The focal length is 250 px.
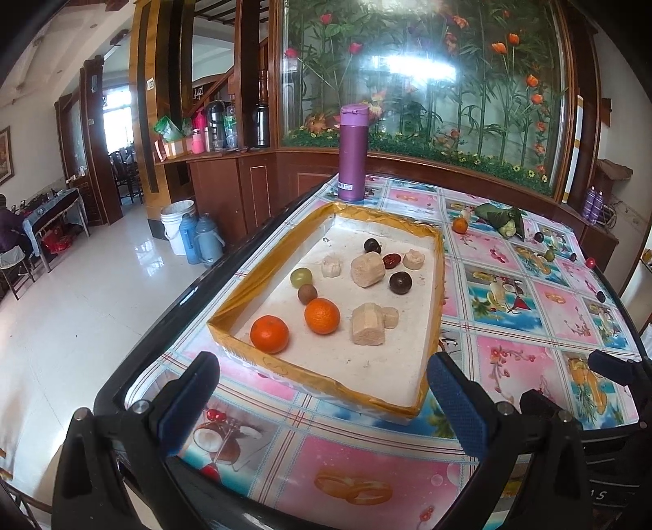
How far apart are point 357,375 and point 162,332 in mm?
209

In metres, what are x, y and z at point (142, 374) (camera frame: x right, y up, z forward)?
(-0.172, -0.089, 0.181)

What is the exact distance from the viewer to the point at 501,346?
0.220 metres

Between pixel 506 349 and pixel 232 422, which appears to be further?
pixel 506 349

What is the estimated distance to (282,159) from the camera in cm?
136.6

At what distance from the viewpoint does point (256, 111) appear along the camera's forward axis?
4.211 ft

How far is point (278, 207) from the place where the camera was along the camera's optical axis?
5.180ft

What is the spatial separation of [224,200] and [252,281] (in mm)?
1451

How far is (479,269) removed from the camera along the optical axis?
0.334m

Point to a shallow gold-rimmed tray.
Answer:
(432, 253)

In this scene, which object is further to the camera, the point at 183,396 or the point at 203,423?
the point at 203,423

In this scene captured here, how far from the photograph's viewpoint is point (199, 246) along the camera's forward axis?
4.987ft

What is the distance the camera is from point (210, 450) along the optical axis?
140mm

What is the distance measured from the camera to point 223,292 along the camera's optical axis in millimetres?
288

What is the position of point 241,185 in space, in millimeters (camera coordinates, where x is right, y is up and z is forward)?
(-487, 581, 1389)

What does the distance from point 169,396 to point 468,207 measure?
0.661 metres

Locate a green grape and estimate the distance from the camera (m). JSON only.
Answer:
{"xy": [301, 277], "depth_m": 0.284}

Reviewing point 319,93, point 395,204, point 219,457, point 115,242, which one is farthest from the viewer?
point 115,242

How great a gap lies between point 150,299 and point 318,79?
67.01 inches
